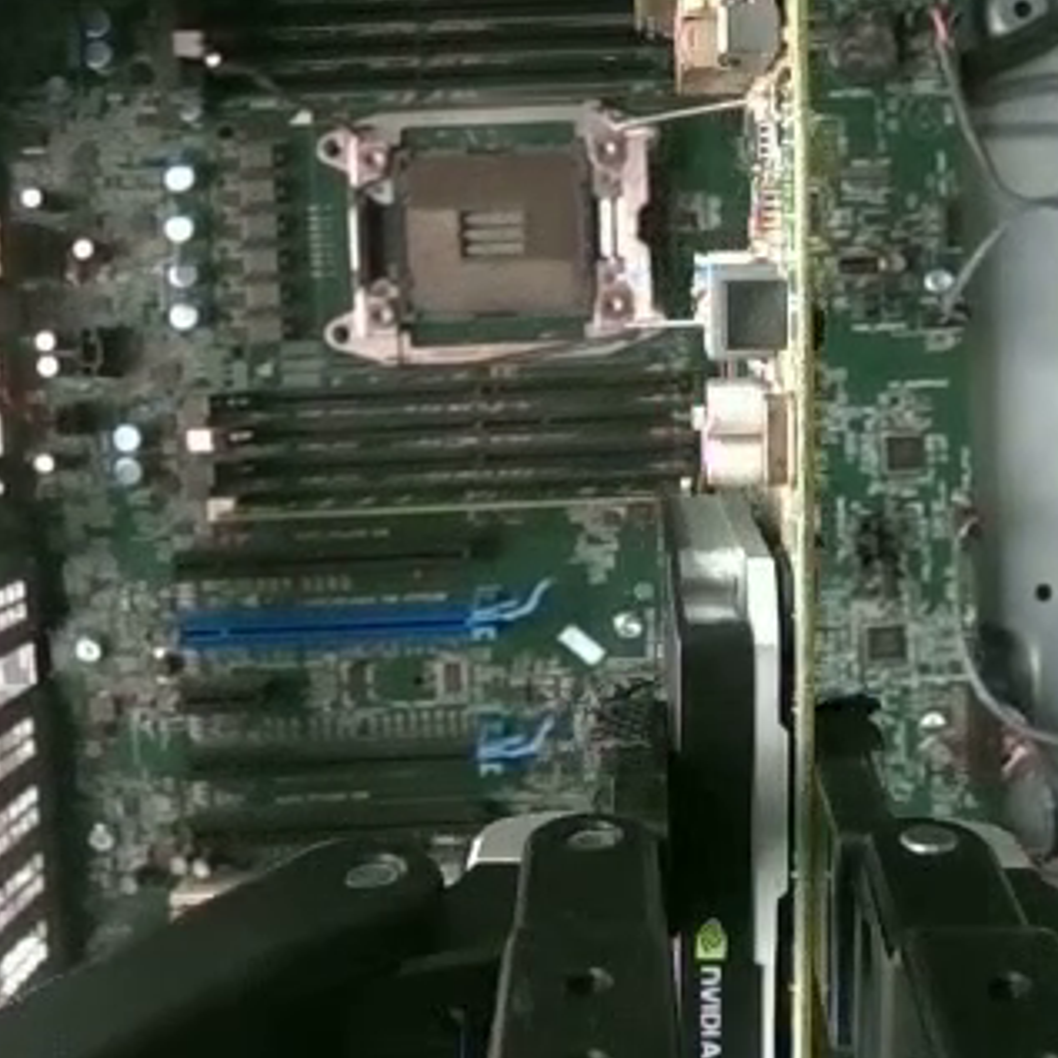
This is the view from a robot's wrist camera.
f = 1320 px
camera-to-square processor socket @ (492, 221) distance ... 15.7in
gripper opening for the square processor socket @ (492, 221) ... 3.4in
